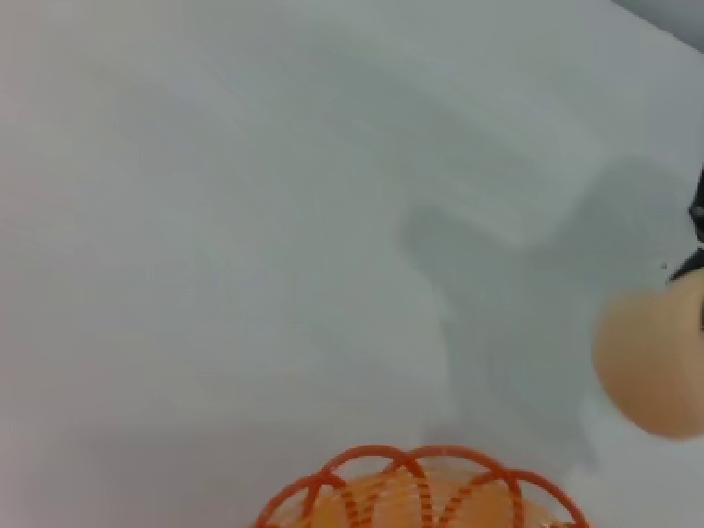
d_depth(the spot at pixel (701,100), the spot at pixel (71,93)): 249 mm.
the spot at pixel (549,330) camera depth: 537 mm.
proximity winner the spot at pixel (554,95) vs the spot at pixel (165,365): The spot at pixel (165,365).
the spot at pixel (580,332) camera distance: 545 mm.
3D dist the spot at pixel (549,330) to the spot at pixel (554,95): 232 mm.
point-to-point distance the spot at pixel (636,451)–the spot at pixel (71,93): 308 mm.
